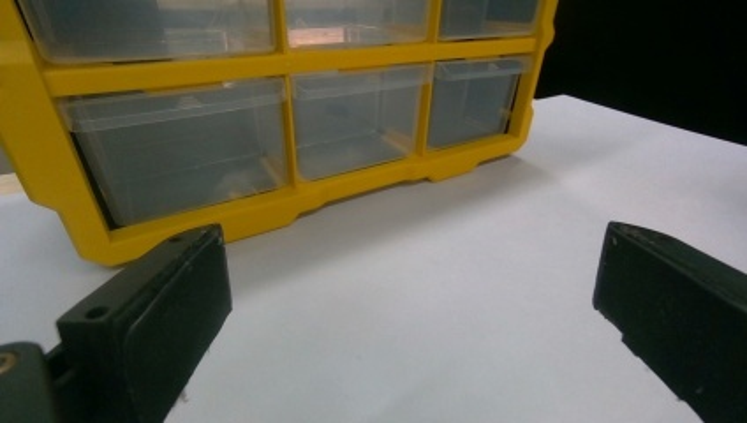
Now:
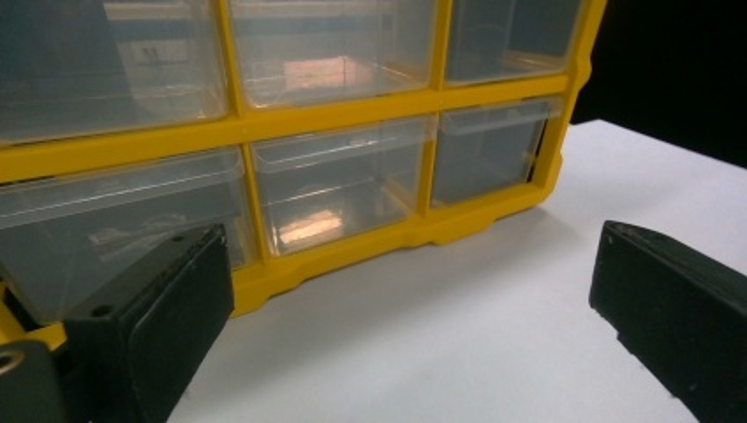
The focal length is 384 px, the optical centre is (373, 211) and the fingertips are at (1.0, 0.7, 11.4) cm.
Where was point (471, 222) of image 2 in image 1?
[459, 163]
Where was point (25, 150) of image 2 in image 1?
[119, 67]
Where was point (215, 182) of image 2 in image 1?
[263, 104]
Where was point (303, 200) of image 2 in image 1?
[319, 146]
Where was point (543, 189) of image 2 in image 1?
[518, 138]
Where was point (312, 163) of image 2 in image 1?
[338, 94]
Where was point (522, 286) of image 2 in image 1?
[503, 207]
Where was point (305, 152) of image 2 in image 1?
[332, 86]
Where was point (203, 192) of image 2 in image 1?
[250, 117]
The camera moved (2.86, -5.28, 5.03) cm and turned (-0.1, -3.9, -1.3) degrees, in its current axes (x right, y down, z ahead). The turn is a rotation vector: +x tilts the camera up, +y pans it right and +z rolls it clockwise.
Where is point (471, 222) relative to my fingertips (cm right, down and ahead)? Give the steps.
Same point in image 1: (459, 163)
Lens distortion: small
Corrected for the turn = (459, 163) rotated by (0.1, 3.9, 1.3) degrees = (488, 164)
Shift in y = 164 − 222 = -58 px
Pixels from centre = 164 − 211 = -47 px
Depth = (focal length × move down − pixels from centre × move ahead) ÷ shift = (384 × (-5.28) − (-47) × 5.03) ÷ (-58) = (-2027.52 − (-236.41)) ÷ (-58) = -1791.11 ÷ (-58) = 30.9 cm
Right of the camera = (x − centre x) × depth ÷ focal length = (471 − 373) × 30.9 ÷ 384 = 7.9 cm
Down from the camera = (y − centre y) × depth ÷ focal length = (222 − 211) × 30.9 ÷ 384 = 0.9 cm
Offset = (right, down, depth) − fingertips = (7.9, 0.9, 30.9) − (1.0, 0.7, 11.4) = (6.9, 0.2, 19.5) cm
If I closed now, would that point be between the fingertips? no
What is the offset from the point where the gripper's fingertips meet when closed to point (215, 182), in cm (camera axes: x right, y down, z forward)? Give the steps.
Same point in image 1: (263, 104)
Lens distortion: small
Corrected for the turn = (263, 104) rotated by (0.1, 3.9, 1.3) degrees = (293, 103)
Shift in y = 103 − 182 = -79 px
Pixels from centre = 103 − 211 = -108 px
Depth = (focal length × move down − pixels from centre × move ahead) ÷ shift = (384 × (-5.28) − (-108) × 5.03) ÷ (-79) = (-2027.52 − (-543.24)) ÷ (-79) = -1484.28 ÷ (-79) = 18.8 cm
Right of the camera = (x − centre x) × depth ÷ focal length = (215 − 373) × 18.8 ÷ 384 = -7.7 cm
Down from the camera = (y − centre y) × depth ÷ focal length = (182 − 211) × 18.8 ÷ 384 = -1.4 cm
Offset = (right, down, depth) − fingertips = (-7.7, -1.4, 18.8) − (1.0, 0.7, 11.4) = (-8.7, -2.1, 7.4) cm
If I closed now, would that point be between the fingertips? no
